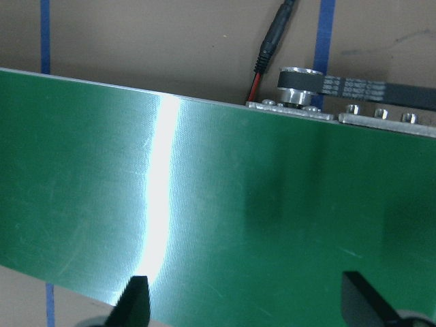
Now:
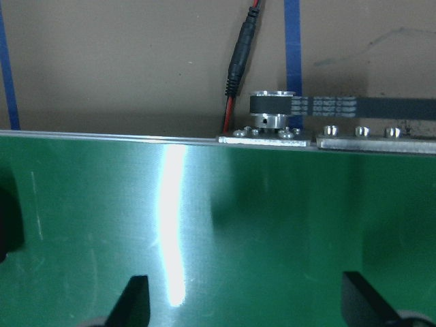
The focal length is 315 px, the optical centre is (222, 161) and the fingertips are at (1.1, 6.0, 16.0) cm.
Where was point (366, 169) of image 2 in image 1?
[381, 147]
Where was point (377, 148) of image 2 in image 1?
[394, 128]
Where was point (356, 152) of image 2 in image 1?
[374, 129]
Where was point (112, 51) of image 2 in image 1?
[151, 15]
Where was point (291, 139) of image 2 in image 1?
[315, 112]
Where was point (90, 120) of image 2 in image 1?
[119, 79]
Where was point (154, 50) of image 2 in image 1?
[192, 19]
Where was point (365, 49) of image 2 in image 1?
[391, 45]
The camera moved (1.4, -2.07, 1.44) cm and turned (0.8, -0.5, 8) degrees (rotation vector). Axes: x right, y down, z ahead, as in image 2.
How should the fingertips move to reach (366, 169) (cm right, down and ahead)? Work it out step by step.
Same point in image 1: (381, 147)
Lens distortion: small
Corrected for the turn = (381, 147) rotated by (-0.8, 0.5, -8) degrees = (381, 129)
Disparity in y = 129 − 169 = -40 px
Pixels from centre = 129 − 161 = -32 px
Depth = (focal length × move down − pixels from centre × move ahead) ÷ disparity = (315 × (-2.07) − (-32) × 1.44) ÷ (-40) = (-652.05 − (-46.08)) ÷ (-40) = -605.97 ÷ (-40) = 15.1 cm
Right of the camera = (x − centre x) × depth ÷ focal length = (366 − 222) × 15.1 ÷ 315 = 6.9 cm
Down from the camera = (y − centre y) × depth ÷ focal length = (169 − 161) × 15.1 ÷ 315 = 0.4 cm
Offset = (right, down, depth) − fingertips = (6.9, 0.4, 15.1) − (1.1, 6.0, 16.0) = (5.8, -5.6, -0.9) cm
Between the fingers? no
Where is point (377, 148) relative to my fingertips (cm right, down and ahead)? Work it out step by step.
Same point in image 1: (394, 128)
Lens distortion: small
Corrected for the turn = (394, 128) rotated by (-0.8, 0.5, -8) degrees = (391, 108)
Disparity in y = 108 − 148 = -40 px
Pixels from centre = 108 − 161 = -53 px
Depth = (focal length × move down − pixels from centre × move ahead) ÷ disparity = (315 × (-2.07) − (-53) × 1.44) ÷ (-40) = (-652.05 − (-76.32)) ÷ (-40) = -575.73 ÷ (-40) = 14.4 cm
Right of the camera = (x − centre x) × depth ÷ focal length = (377 − 222) × 14.4 ÷ 315 = 7.1 cm
Down from the camera = (y − centre y) × depth ÷ focal length = (148 − 161) × 14.4 ÷ 315 = -0.6 cm
Offset = (right, down, depth) − fingertips = (7.1, -0.6, 14.4) − (1.1, 6.0, 16.0) = (6.0, -6.6, -1.6) cm
Between the fingers? no
